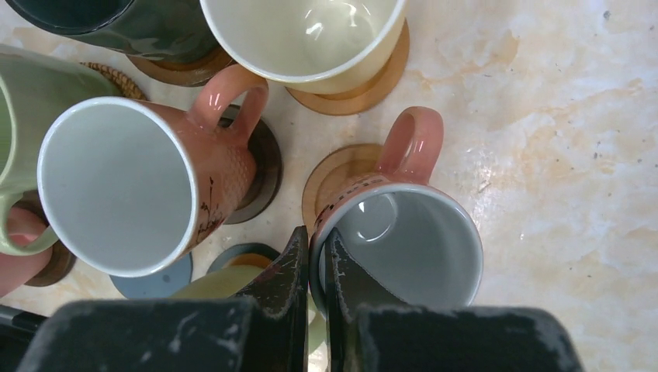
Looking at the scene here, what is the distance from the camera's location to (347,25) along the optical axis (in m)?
0.223

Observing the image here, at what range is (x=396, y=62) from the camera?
0.216m

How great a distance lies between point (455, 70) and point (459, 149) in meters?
0.052

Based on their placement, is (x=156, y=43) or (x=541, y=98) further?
(x=541, y=98)

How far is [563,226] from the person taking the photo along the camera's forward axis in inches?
8.69

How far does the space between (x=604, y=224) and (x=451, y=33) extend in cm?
15.9

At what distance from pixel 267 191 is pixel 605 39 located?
23.5 centimetres

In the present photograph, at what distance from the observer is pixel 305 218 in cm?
24.4

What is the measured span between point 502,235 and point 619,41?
5.34 inches

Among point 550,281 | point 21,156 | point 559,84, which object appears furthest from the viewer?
point 550,281

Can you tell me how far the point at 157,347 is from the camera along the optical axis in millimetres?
31

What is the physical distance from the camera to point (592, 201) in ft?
0.707

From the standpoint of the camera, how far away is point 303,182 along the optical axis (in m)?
0.246

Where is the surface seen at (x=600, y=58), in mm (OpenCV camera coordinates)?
(165, -79, 202)

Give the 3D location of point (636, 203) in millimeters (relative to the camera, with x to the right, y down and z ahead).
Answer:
(196, 10, 211)

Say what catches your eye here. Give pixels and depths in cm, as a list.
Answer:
- bare wooden coaster (334, 174): 23.5 cm
- pink cup (411, 256): 16.7 cm
- yellow cup (310, 31): 22.8 cm

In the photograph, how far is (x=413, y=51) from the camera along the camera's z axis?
21.9 centimetres

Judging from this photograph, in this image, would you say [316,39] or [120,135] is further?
[316,39]
